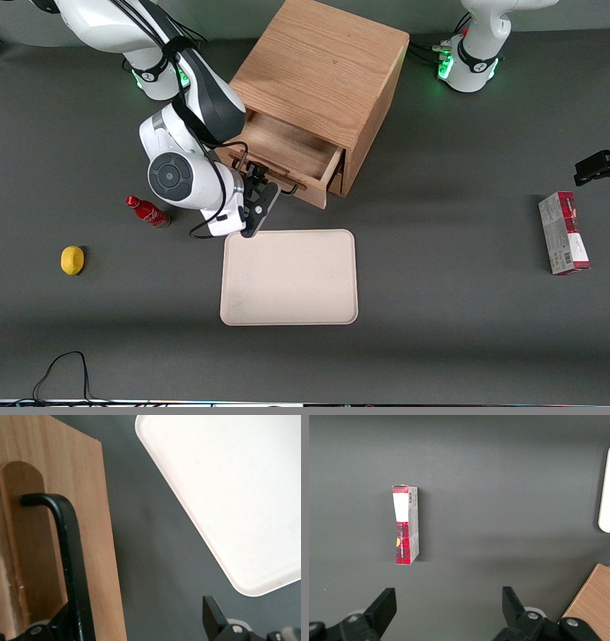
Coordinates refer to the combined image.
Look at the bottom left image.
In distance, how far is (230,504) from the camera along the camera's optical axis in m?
0.34

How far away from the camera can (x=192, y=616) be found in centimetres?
39.4

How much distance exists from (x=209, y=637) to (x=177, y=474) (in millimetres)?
296

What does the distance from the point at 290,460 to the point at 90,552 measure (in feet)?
1.05

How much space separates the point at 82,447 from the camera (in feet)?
0.72

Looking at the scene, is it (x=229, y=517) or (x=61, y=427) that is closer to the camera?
(x=61, y=427)

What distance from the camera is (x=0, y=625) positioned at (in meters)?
0.12

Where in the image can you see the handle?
(70, 552)

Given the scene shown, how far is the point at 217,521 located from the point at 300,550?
0.446 ft

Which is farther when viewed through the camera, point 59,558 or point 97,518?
point 97,518

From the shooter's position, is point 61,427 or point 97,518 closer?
point 61,427

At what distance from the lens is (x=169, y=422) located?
0.36 meters

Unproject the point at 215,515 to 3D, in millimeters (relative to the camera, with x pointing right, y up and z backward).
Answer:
(114, 22, -353)

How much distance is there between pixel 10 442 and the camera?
139mm

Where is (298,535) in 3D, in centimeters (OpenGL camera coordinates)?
(23.5, -1.2, -31.3)

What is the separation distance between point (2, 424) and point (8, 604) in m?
0.12

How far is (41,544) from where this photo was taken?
141 mm

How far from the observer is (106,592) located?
0.21m
